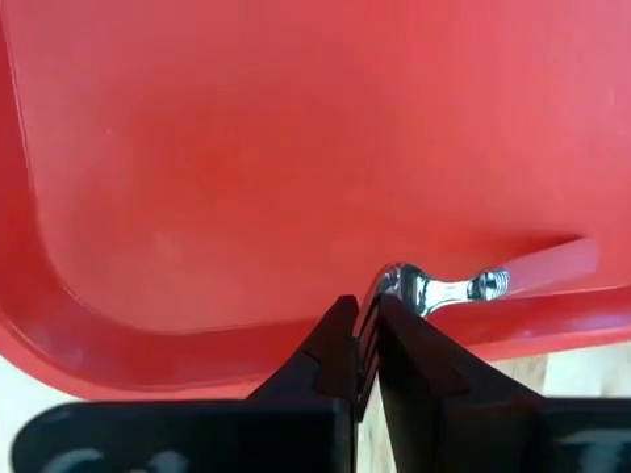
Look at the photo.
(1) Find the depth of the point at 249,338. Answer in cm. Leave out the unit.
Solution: 18.1
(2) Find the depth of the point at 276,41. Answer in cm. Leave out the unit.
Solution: 15.8
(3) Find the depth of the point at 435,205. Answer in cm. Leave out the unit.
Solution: 18.7
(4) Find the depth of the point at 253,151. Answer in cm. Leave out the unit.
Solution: 16.6
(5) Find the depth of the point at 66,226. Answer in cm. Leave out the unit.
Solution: 15.8
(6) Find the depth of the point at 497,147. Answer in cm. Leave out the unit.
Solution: 18.6
